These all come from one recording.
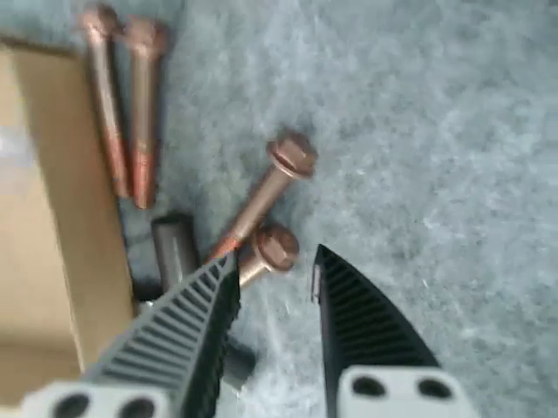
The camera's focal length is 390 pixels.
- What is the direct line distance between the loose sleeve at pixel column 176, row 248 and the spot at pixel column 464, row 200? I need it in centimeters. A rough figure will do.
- 12 cm
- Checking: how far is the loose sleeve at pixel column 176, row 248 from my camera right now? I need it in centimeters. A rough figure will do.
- 17 cm
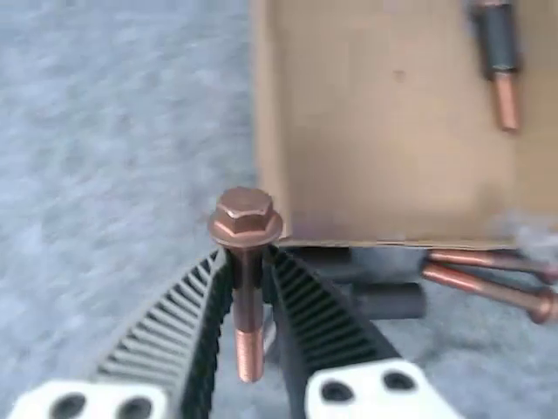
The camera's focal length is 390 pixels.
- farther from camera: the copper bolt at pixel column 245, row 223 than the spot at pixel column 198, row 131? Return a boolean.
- false
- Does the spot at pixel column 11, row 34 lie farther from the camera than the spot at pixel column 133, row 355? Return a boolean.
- true
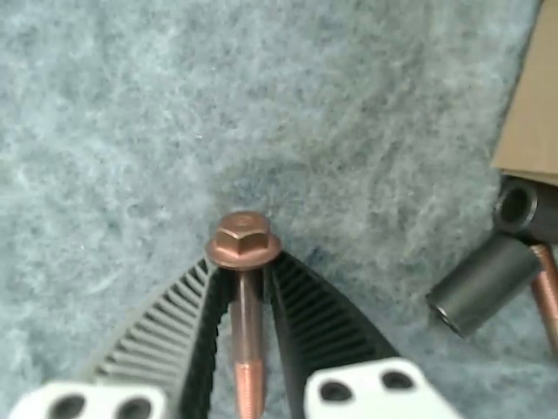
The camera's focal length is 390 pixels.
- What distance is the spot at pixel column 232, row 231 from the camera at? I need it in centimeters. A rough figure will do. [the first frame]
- 17 cm
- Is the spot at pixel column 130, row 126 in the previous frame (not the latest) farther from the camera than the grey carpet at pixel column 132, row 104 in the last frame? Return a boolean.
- true
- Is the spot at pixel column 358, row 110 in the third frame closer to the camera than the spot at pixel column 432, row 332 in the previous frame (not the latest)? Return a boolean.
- true
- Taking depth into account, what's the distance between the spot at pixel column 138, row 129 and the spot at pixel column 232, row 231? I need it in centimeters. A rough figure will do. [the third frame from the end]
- 6 cm
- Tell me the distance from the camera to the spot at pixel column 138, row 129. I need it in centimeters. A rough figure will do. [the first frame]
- 17 cm
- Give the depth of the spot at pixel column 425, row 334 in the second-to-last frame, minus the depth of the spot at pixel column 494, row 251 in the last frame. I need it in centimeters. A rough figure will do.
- 8 cm
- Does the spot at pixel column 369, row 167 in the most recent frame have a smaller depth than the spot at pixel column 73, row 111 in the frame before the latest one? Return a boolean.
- true
